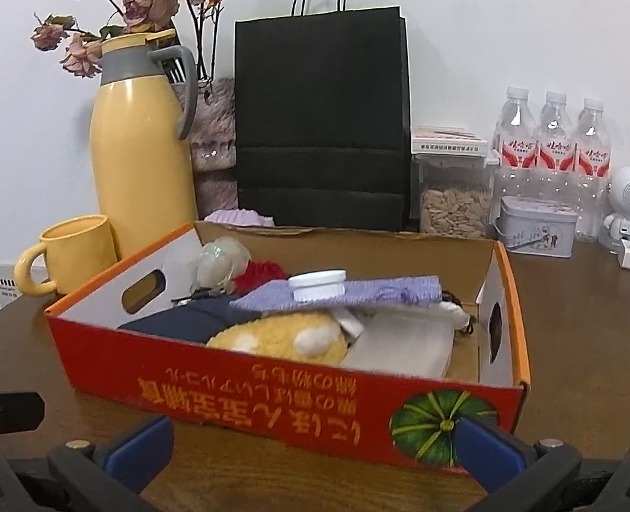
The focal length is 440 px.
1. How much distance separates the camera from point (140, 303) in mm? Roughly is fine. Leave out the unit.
386
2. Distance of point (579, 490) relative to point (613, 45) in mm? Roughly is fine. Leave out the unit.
723
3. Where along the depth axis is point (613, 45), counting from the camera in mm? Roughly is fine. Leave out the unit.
521
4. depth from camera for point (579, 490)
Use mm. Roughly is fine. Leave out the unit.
71
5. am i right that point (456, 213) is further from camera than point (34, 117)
no
